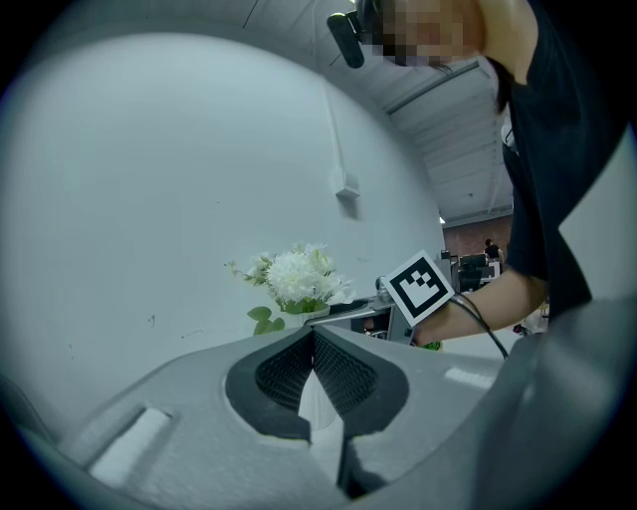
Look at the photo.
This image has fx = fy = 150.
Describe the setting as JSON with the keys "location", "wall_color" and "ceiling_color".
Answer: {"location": "indoors", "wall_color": "white", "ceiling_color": "white"}
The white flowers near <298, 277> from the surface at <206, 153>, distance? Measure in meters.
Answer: approximately 0.368 meters
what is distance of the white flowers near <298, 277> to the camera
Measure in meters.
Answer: approximately 0.168 meters
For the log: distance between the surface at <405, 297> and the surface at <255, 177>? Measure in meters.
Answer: approximately 0.389 meters
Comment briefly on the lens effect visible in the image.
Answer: Wide fisheye distortion with dark corners.
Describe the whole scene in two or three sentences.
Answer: A gripper with dark, textured fingers is in the foreground, with a bunch of white flowers and green leaves beyond it against a plain wall. On the right, a person in a dark short-sleeved top leans over, with a black-and-white square marker near their hand. Another person and some dark equipment are visible in the background.
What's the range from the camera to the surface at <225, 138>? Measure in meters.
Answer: approximately 0.290 meters
